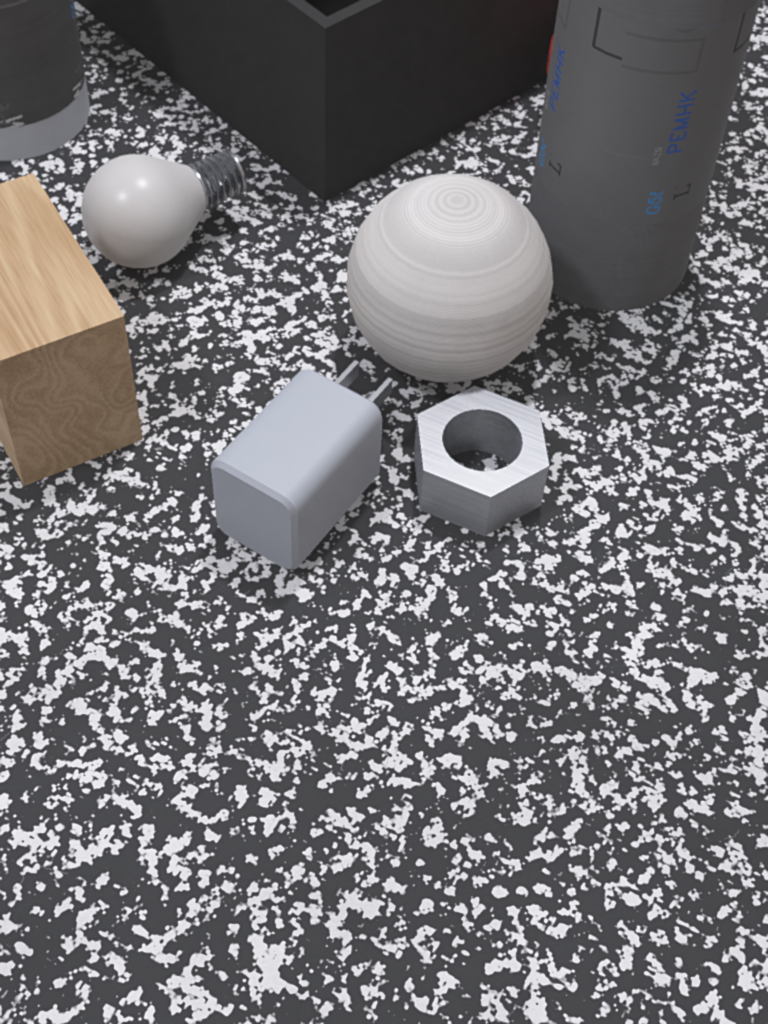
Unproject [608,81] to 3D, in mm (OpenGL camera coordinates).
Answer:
(68, 130, -439)

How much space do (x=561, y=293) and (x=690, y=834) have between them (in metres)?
0.20

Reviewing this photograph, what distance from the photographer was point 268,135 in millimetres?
546

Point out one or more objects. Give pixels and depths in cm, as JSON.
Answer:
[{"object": "ball", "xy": [449, 278], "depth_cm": 43.7}, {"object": "bulb", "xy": [154, 204], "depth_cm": 48.8}]

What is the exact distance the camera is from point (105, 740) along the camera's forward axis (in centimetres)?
40.4

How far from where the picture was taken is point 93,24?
601 mm

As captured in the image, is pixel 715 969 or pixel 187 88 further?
pixel 187 88

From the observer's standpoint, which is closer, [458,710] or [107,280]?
[458,710]

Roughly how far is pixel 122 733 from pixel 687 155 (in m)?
0.25

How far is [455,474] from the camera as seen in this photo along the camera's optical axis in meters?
0.44

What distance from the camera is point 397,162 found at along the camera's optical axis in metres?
0.56

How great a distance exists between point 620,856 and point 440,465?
12.7cm

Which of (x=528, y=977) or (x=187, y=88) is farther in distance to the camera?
(x=187, y=88)

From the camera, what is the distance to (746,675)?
1.390 ft

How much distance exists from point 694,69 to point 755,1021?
26.8 centimetres

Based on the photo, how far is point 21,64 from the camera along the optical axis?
518mm

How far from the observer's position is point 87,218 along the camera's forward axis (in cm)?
49.4

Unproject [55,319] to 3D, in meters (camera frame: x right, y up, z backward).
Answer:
(-0.096, 0.056, -0.422)
